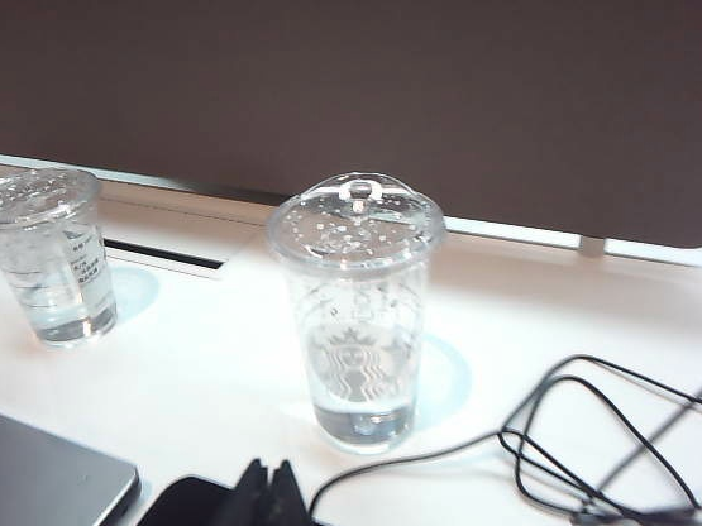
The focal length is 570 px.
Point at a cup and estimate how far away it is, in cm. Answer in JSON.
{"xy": [34, 218], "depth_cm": 39.8}
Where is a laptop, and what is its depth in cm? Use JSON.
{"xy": [12, 496], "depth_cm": 32.1}
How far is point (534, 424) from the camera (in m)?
0.365
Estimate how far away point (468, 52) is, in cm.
46.7
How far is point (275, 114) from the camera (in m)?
0.579
